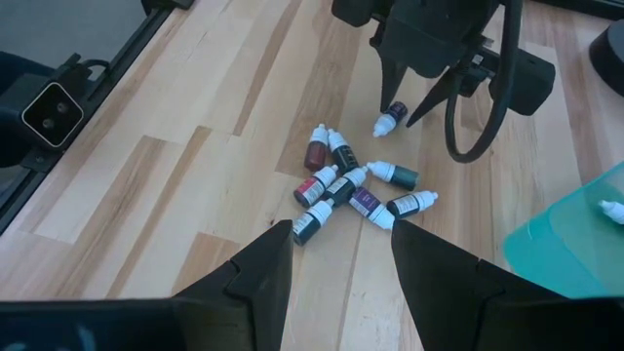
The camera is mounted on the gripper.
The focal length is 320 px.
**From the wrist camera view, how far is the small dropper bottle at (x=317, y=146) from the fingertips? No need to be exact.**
19 centimetres

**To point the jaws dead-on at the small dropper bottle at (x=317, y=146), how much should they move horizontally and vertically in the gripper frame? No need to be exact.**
left 1 centimetre, then down 2 centimetres

